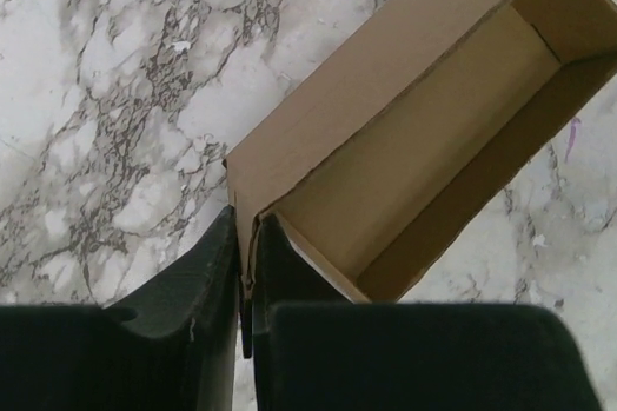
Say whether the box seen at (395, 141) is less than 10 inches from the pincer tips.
Yes.
